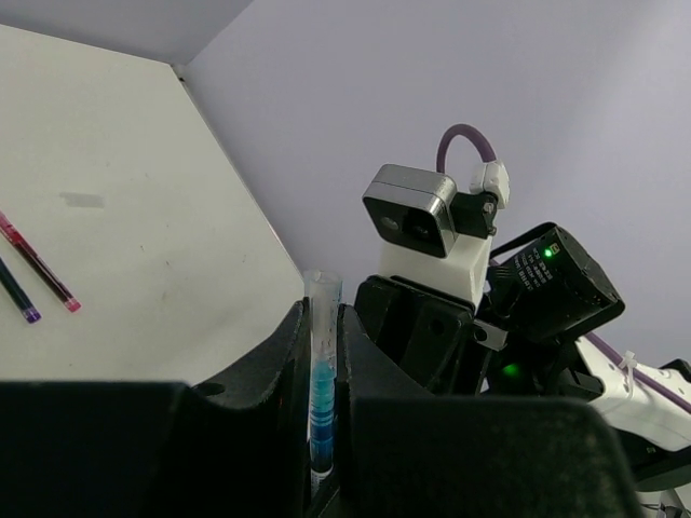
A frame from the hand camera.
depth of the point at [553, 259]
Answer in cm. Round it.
25 cm, roughly.
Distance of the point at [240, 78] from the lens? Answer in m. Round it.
That's 0.77 m.
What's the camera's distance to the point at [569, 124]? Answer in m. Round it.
About 0.64 m from the camera.
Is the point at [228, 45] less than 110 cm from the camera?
yes
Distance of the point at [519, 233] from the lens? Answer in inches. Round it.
Somewhere near 28 in.
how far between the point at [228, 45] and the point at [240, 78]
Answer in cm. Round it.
They're about 6 cm apart.
